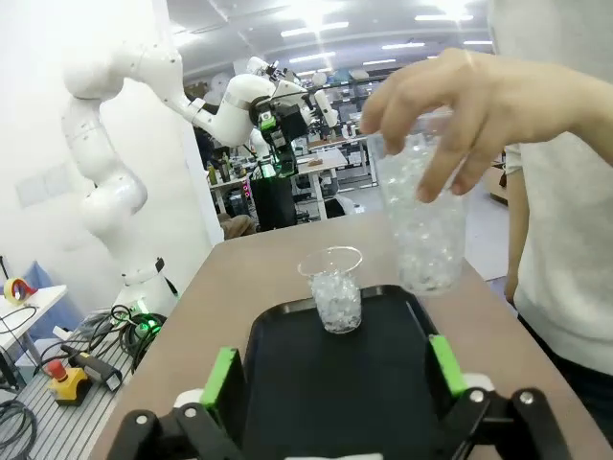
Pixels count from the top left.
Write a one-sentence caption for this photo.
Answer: A person's hand holds a clear cup near a robot's workspace, with white robot arms in the background.
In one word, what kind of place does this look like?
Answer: Lab
Camera distance of the short iced cup at (335,292) (metres)? A rough figure will do.
Answer: 0.45 m
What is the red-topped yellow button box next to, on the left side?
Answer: A bundle of black cables
